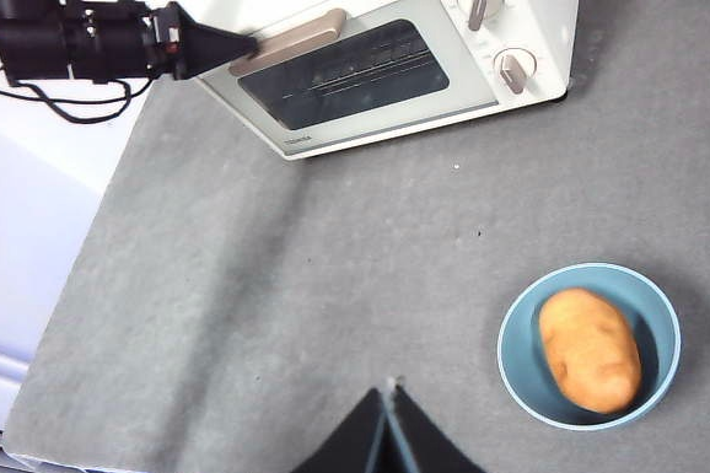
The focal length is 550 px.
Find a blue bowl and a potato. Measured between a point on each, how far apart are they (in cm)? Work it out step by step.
Blue bowl: pixel (624, 288), depth ≈ 39.4 cm
Potato: pixel (592, 355), depth ≈ 36.4 cm
Offset in the image plane ≈ 5.6 cm
Depth offset = 39.4 - 36.4 = 3.0 cm
Distance = √(offset in the image plane² + depth offset²) = √(5.6² + 3.0²) = 6.4 cm
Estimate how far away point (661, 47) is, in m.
0.510
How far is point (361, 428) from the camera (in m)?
0.106
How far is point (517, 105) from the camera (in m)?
0.533
